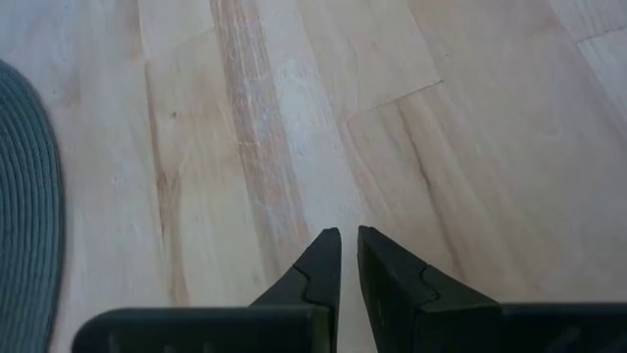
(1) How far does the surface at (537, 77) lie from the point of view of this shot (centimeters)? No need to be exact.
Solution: 12 centimeters.
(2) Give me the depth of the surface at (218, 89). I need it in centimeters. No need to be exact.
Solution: 16 centimeters.
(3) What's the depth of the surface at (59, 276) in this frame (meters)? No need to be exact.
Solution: 0.16 meters.
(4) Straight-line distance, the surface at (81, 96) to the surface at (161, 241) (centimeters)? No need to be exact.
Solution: 11 centimeters.
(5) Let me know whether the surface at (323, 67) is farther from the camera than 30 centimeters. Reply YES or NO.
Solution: NO.
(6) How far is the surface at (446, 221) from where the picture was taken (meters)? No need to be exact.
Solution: 0.11 meters.
